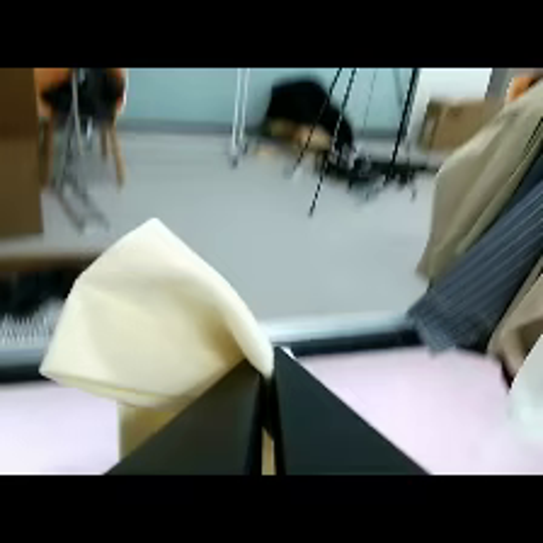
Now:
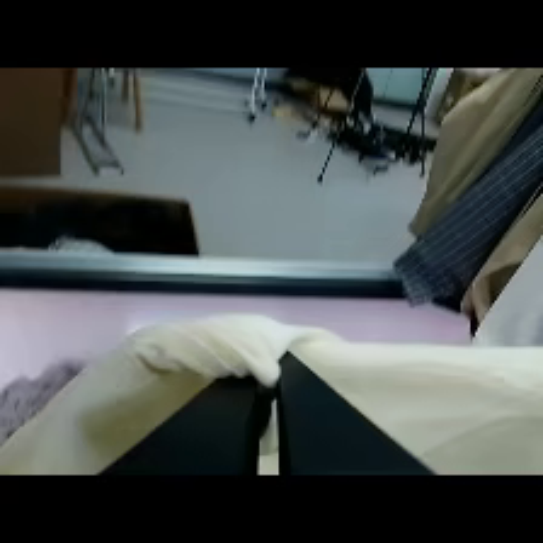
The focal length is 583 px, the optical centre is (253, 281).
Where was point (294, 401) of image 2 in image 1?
on the gripper
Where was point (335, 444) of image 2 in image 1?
on the gripper
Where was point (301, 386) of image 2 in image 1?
on the gripper
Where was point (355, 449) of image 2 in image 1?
on the gripper
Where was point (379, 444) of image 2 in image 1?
on the gripper
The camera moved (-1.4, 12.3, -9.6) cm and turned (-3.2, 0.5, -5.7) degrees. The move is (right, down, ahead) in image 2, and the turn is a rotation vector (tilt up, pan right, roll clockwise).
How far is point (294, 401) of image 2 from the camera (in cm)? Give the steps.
Same point in image 1: it moves with the camera, so can't triangulate
Estimated depth ≈ 15.7 cm
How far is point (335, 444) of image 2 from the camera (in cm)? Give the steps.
Same point in image 1: it moves with the camera, so can't triangulate
Estimated depth ≈ 13.2 cm
